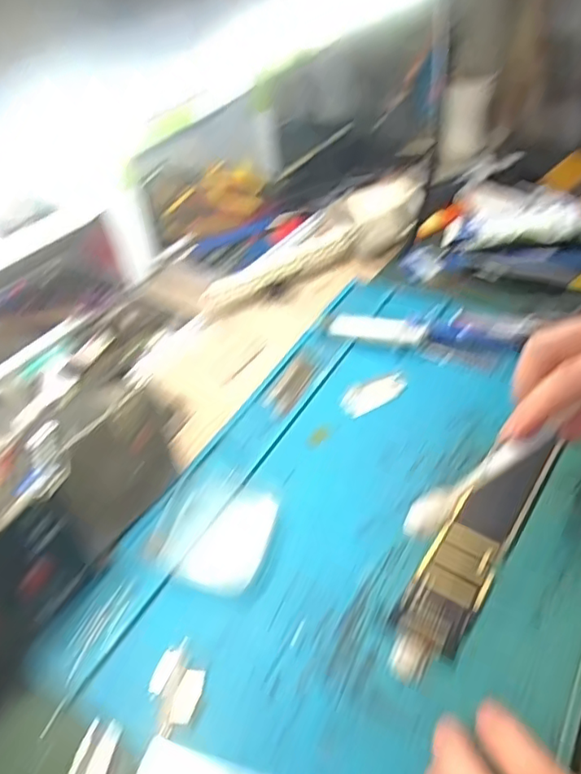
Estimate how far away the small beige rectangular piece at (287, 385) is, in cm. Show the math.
Edges: (312, 358), (271, 410)
True span ≈ 5.0 cm
Span in the image = √((312 - 271)² + (410 - 358)²) = 66 px
Focal length ≈ 580 px
Depth = focal length · true span / span in the image = 580 · 5.0 / 66 = 43.9 cm
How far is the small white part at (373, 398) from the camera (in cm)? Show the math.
Edges: (341, 409), (404, 378)
True span ≈ 5.1 cm
Span in the image = √((404 - 341)² + (409 - 378)²) = 70 px
Depth = focal length · true span / span in the image = 580 · 5.1 / 70 = 42.3 cm
